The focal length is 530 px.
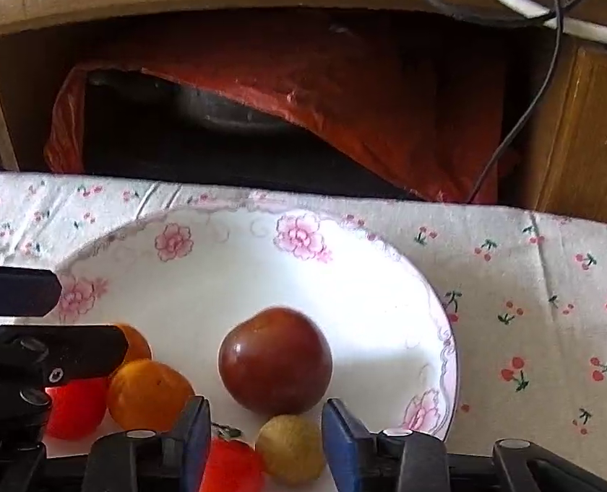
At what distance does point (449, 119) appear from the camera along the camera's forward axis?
1.343 feet

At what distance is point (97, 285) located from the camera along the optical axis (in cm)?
23.2

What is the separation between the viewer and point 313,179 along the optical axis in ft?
1.205

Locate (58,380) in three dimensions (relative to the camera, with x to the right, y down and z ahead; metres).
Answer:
(-0.069, 0.038, 0.137)

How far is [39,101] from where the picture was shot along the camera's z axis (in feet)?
1.253

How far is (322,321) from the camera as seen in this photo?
0.762 ft

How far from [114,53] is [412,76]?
0.756 feet

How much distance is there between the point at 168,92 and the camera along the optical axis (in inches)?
15.71

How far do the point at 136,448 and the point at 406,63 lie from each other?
364 mm

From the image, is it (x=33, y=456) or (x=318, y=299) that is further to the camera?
(x=318, y=299)

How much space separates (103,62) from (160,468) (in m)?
0.364

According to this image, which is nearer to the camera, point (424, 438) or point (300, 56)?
point (424, 438)

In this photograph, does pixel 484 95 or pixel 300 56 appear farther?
pixel 484 95

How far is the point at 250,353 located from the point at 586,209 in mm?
222

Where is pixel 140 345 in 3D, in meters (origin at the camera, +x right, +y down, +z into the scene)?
(-0.063, 0.039, 0.200)

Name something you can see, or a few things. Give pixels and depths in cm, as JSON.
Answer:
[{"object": "small yellow fruit", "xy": [291, 451], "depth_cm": 16.7}, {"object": "white floral plate", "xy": [192, 278], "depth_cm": 24.9}, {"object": "red bag", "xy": [300, 90], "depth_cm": 33.3}, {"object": "dark red plum", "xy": [275, 361], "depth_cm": 18.0}]

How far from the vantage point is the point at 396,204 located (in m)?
0.291

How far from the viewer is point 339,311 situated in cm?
23.3
